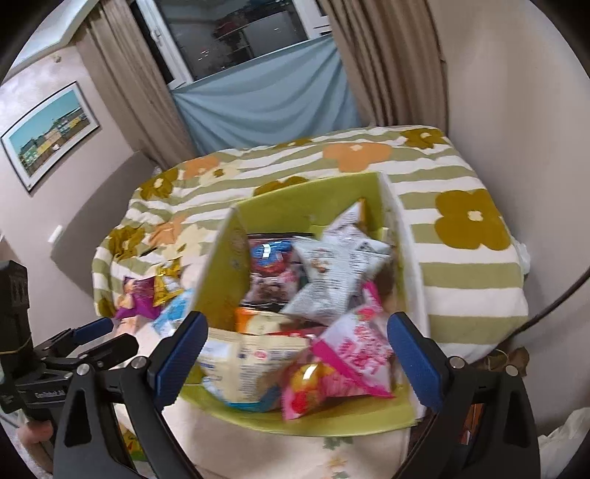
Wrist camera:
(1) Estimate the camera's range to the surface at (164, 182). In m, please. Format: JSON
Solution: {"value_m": 1.216}
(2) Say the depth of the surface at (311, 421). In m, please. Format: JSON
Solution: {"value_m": 0.156}
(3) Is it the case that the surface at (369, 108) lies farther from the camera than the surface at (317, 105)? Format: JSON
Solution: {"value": false}
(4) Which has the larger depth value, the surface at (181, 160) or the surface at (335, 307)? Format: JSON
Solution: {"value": "surface at (181, 160)"}
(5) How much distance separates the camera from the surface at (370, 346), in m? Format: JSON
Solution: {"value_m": 0.192}
